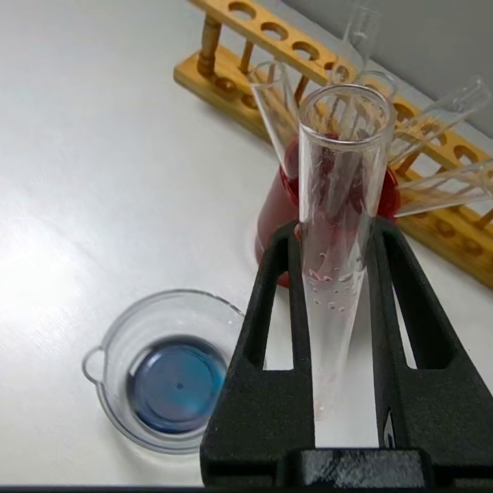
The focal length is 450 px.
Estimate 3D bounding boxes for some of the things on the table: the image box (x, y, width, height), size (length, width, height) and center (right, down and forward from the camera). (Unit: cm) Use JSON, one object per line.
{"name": "glass bowl", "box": [82, 289, 162, 166], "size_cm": [8.2, 7.0, 3.8], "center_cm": [-4.5, 6.5, 25.9]}

